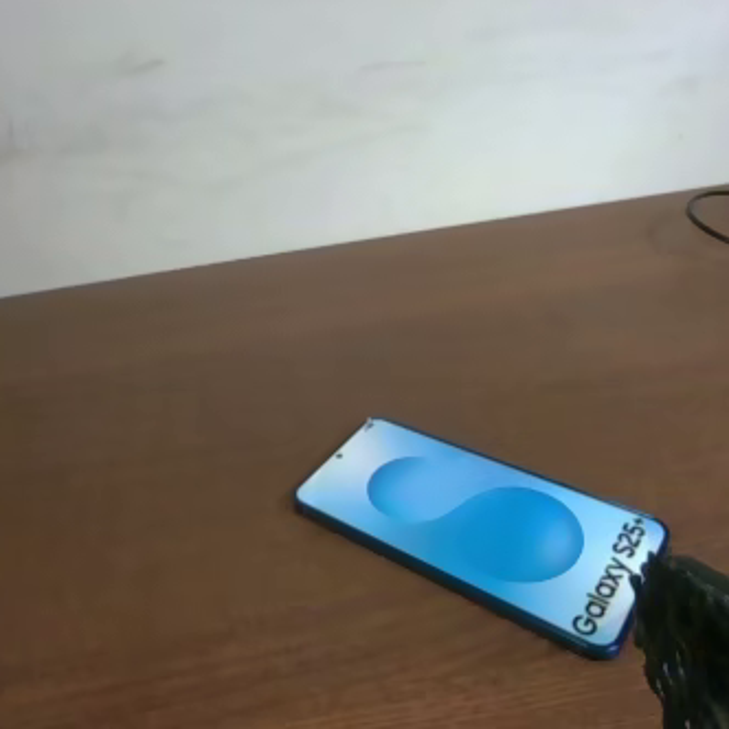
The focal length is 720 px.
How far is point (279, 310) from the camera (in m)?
0.54
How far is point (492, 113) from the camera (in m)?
0.60
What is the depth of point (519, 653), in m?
0.27
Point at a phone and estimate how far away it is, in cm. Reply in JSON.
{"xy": [512, 539], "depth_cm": 31.4}
